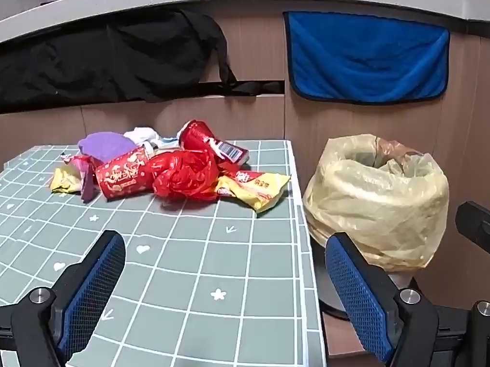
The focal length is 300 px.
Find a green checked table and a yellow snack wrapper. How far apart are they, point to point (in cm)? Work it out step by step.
Green checked table: pixel (175, 309), depth ≈ 24.5 cm
Yellow snack wrapper: pixel (255, 189), depth ≈ 39.9 cm
Offset across the image ≈ 13.0 cm
Depth offset = 39.9 - 24.5 = 15.4 cm
Total distance = √(offset across the image² + depth offset²) = √(13.0² + 15.4²) = 20.2 cm
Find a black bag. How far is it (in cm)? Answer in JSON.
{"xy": [108, 63], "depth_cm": 53.7}
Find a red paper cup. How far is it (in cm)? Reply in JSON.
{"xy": [122, 179], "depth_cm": 40.7}
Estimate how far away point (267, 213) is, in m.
0.376
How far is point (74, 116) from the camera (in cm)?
61.8
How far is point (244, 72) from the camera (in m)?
0.547
